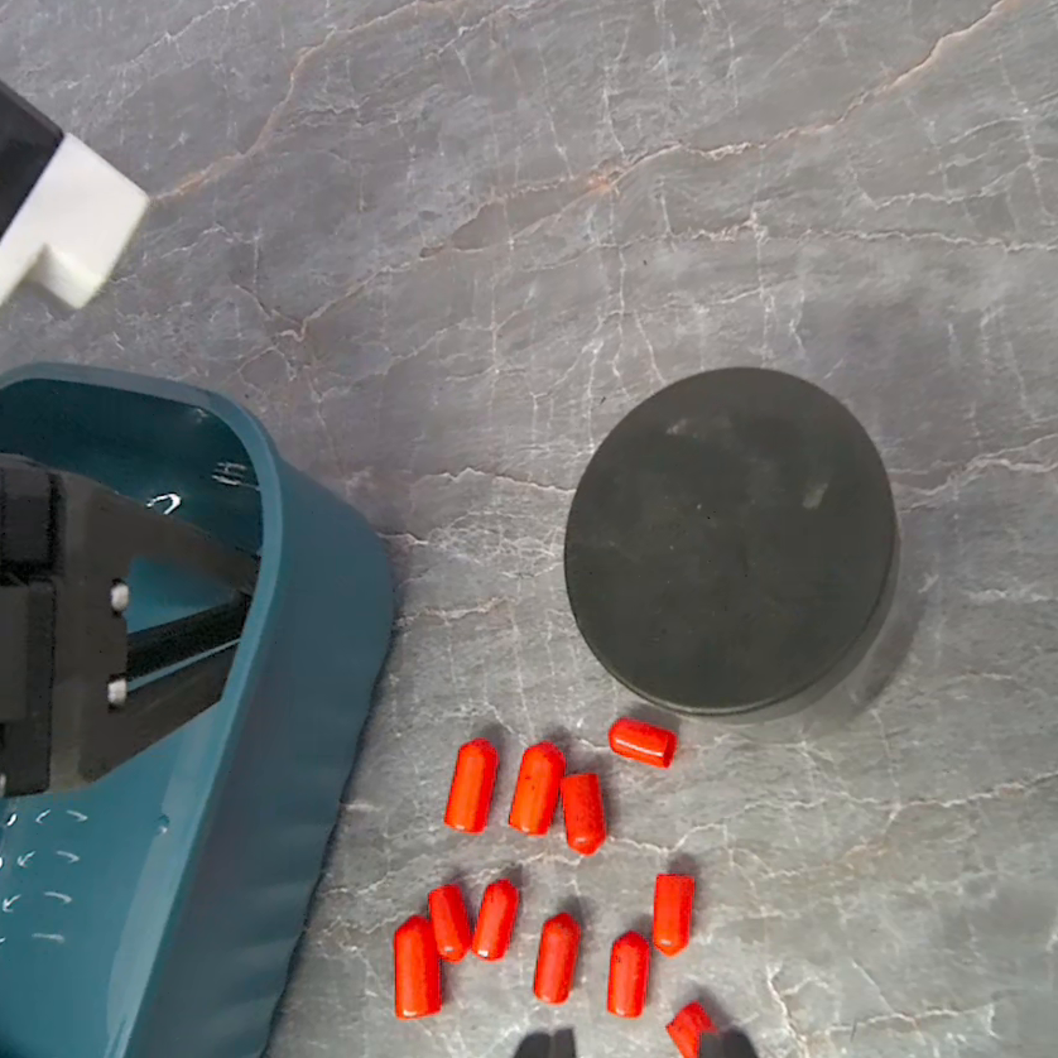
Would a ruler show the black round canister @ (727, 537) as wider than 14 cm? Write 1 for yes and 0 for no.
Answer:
0
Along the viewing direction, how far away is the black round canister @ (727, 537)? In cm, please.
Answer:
It's about 17.0 cm away.
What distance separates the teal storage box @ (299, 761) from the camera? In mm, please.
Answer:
Estimated at 228 mm.
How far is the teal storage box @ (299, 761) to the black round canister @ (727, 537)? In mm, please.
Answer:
It comes to 133 mm.
